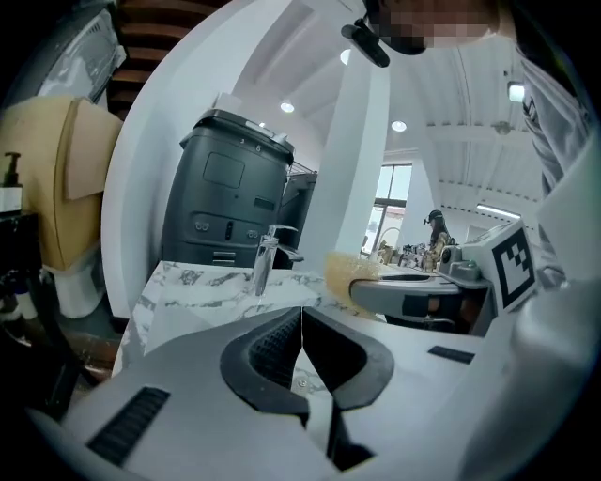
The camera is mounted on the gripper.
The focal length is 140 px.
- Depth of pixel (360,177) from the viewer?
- About 56.8 centimeters.
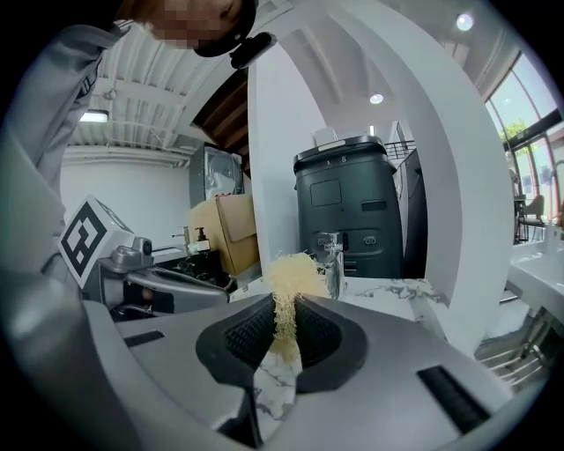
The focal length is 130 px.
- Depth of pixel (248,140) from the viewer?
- About 209.0 centimeters.
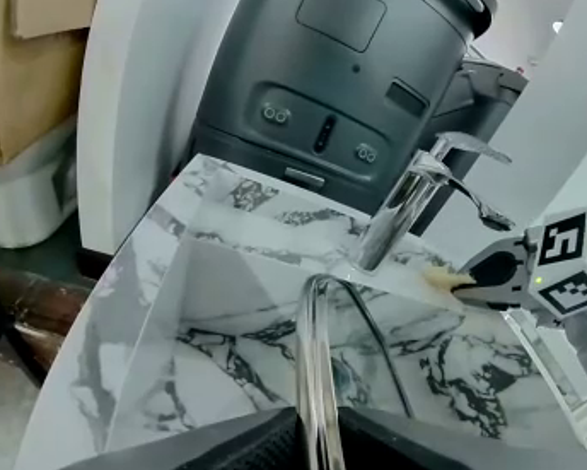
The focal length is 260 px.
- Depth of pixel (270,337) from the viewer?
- About 31.9 centimeters.
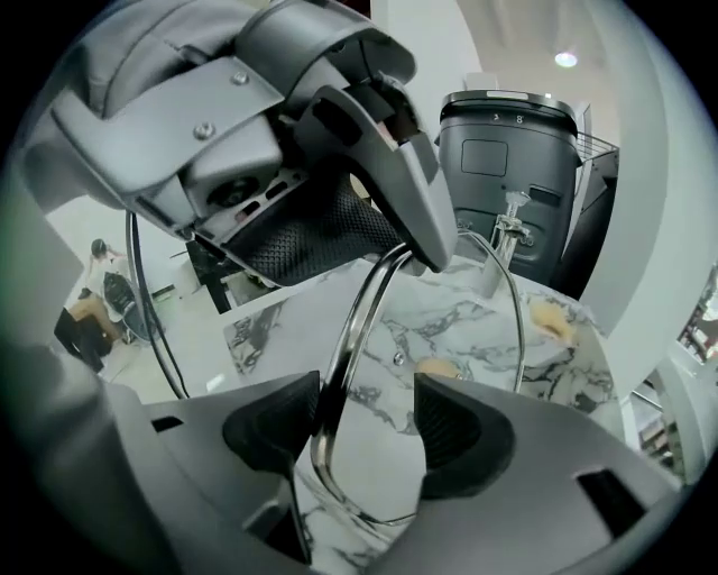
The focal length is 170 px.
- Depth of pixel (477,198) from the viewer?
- About 50.8 centimeters.
